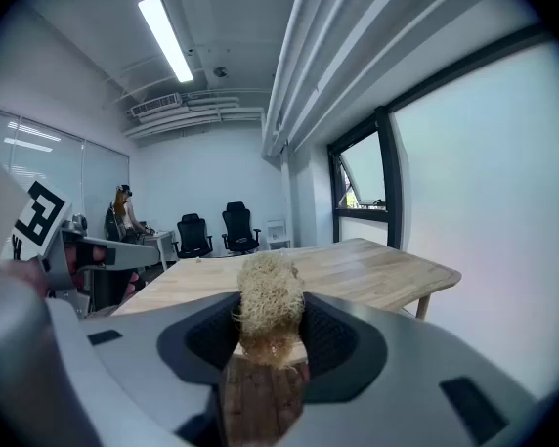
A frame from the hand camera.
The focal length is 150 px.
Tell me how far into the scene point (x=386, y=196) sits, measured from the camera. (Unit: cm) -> 105.0
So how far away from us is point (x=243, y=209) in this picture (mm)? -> 2719
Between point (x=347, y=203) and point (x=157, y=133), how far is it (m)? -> 3.902
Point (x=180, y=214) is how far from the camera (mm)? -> 2529
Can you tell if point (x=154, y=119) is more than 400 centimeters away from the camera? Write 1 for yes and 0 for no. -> 0
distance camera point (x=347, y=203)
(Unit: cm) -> 192.4
